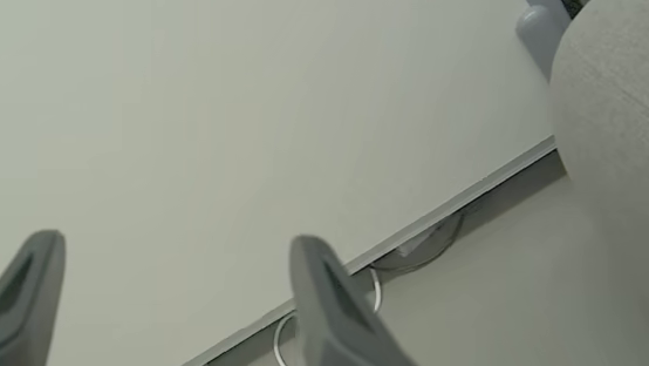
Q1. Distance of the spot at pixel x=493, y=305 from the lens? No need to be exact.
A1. 78 cm

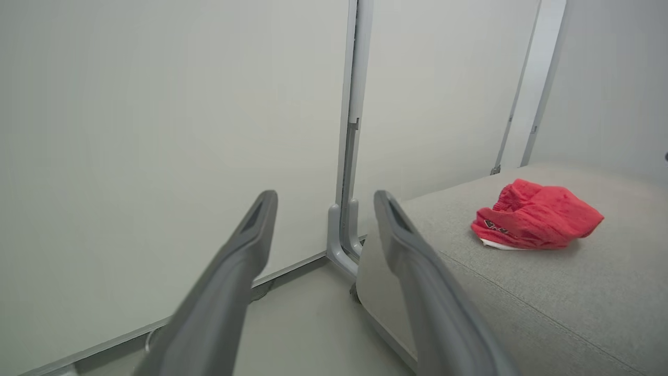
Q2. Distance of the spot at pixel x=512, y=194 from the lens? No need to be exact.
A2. 42 cm

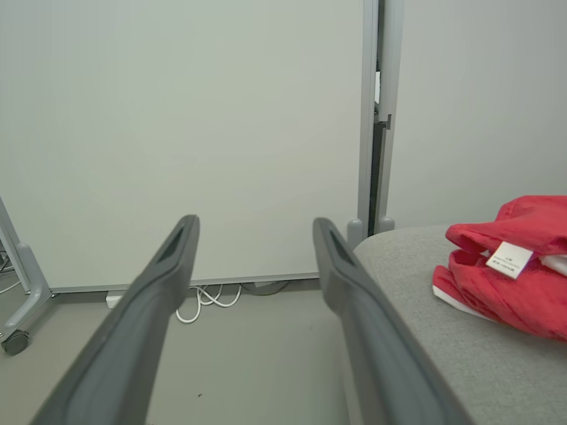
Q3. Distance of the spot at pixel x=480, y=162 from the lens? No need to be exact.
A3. 74 cm

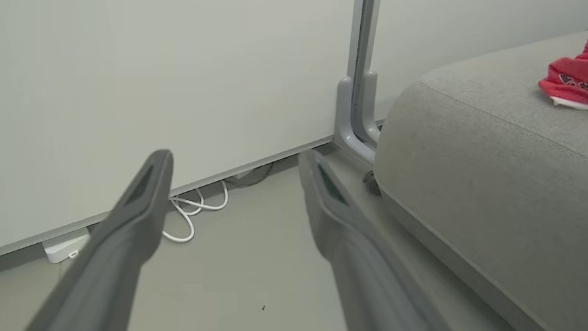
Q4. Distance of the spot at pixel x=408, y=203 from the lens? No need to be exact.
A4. 64 cm

